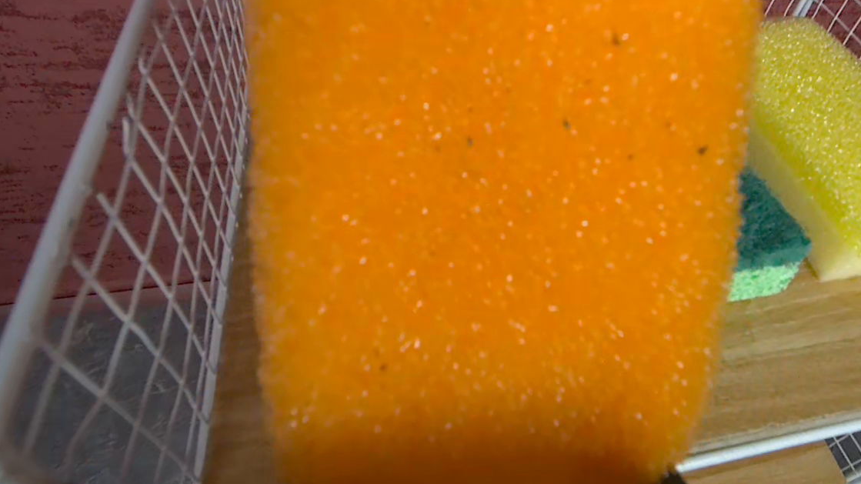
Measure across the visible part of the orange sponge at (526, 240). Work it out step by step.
True size ≈ 6.6 cm
Endpoints: (249, 213), (732, 261)
Size in pixels = sqrt((732 - 249)^2 + (261 - 213)^2) = 485 px
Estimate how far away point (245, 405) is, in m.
0.127
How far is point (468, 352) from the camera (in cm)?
7.1
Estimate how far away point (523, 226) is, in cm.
6.8
